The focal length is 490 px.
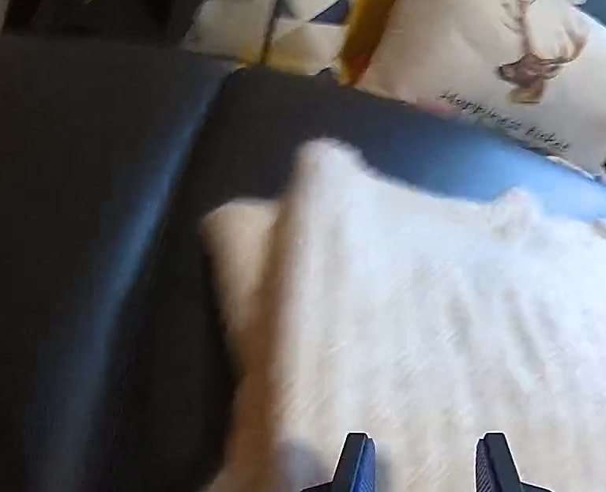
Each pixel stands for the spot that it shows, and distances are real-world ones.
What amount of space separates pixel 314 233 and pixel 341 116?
155 millimetres

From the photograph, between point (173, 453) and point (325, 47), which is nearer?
point (173, 453)

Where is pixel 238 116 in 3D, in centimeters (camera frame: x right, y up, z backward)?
(-4.5, 8.5, -31.6)

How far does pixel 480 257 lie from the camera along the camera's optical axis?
9.79 inches

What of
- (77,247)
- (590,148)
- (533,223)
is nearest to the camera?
(77,247)

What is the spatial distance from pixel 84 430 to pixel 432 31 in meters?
0.732

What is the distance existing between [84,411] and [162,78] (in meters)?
0.238

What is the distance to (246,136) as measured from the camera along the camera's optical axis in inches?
11.91

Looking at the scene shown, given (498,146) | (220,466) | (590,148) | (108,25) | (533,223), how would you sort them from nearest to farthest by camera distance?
1. (220,466)
2. (533,223)
3. (498,146)
4. (108,25)
5. (590,148)

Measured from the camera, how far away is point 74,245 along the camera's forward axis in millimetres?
214

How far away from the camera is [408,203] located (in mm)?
265

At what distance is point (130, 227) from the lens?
0.756 feet

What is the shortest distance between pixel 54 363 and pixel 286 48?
650mm

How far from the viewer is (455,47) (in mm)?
706

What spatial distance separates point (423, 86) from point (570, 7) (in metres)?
0.317

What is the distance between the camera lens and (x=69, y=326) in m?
0.187

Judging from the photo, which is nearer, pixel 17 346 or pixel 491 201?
pixel 17 346

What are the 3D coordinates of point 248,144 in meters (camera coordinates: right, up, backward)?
(-0.035, 0.062, -0.297)

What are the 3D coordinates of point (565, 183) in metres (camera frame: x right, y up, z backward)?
(0.220, 0.060, -0.375)

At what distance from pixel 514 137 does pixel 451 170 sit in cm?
53.8

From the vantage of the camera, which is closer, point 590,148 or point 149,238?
point 149,238

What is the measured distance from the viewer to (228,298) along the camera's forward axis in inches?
8.19

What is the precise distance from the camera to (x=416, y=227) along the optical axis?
0.250m
